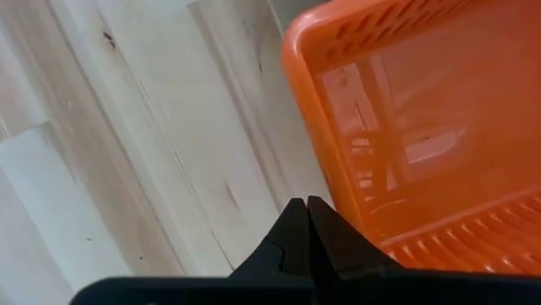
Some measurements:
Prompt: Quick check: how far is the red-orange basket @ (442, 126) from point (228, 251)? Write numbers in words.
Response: One hundred sixty millimetres.

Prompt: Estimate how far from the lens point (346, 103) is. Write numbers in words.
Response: One hundred eighty-eight millimetres.

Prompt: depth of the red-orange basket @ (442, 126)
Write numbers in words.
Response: One hundred ninety-two millimetres.

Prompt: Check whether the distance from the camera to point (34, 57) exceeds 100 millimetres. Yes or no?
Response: Yes.

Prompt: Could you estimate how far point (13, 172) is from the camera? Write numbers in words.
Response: Two hundred seven millimetres.

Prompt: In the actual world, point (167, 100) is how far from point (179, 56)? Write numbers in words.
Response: Twenty-eight millimetres.

